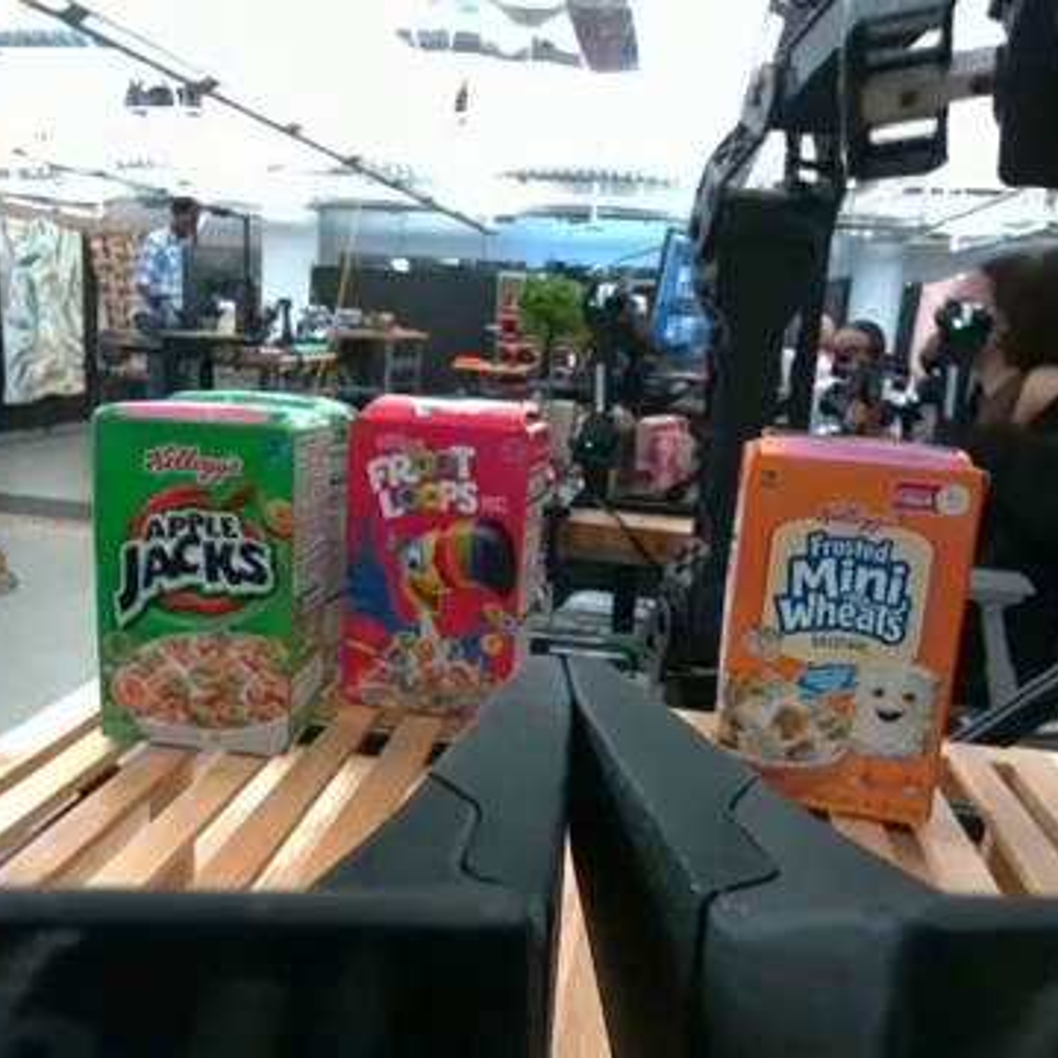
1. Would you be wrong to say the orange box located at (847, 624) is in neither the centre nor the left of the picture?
no
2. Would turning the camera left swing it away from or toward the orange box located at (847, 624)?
away from
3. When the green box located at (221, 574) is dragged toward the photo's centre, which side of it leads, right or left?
right
